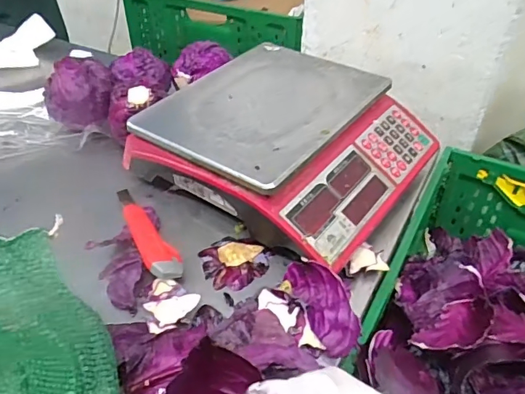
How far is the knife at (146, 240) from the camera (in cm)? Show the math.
Edges: (116, 193), (182, 274)
True size across the view ≈ 12.6 cm
Size in the image = √((182 - 116)² + (274 - 193)²) = 104 px
Focal length ≈ 470 px
Depth = focal length · true size / size in the image = 470 · 12.6 / 104 = 56.9 cm
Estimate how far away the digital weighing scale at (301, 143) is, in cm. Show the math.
Edges: (136, 113), (369, 236)
True size across the view ≈ 35.1 cm
Size in the image = √((369 - 136)² + (236 - 113)²) = 263 px
Depth = focal length · true size / size in the image = 470 · 35.1 / 263 = 62.7 cm
